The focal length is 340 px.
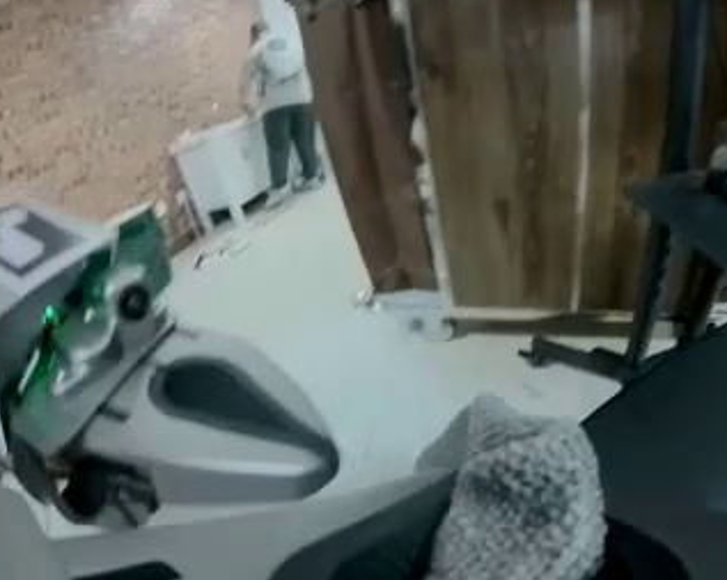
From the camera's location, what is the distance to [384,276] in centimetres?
109.0

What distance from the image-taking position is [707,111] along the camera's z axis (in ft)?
1.28

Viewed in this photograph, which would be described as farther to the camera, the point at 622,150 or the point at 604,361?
the point at 604,361

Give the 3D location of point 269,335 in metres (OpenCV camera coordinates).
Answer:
(-0.391, 0.185, 1.486)

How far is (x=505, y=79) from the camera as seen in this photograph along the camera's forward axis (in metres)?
0.60

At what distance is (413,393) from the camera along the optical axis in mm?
945

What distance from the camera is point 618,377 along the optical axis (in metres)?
0.63

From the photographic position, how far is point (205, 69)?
353.9 cm

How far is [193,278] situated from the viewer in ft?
7.98

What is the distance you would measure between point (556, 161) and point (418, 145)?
1.050ft

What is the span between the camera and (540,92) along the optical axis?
22.80 inches

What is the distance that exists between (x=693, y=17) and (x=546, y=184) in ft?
1.43

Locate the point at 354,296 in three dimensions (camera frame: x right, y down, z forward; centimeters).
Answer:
(-3.9, 2.8, 145.8)

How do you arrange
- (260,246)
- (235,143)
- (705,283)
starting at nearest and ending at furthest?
(705,283)
(260,246)
(235,143)

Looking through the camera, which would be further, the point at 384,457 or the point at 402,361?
the point at 402,361

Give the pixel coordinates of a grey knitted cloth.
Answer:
(507, 546)

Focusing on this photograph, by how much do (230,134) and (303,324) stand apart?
2351 millimetres

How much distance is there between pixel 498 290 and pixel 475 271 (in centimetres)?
8.0
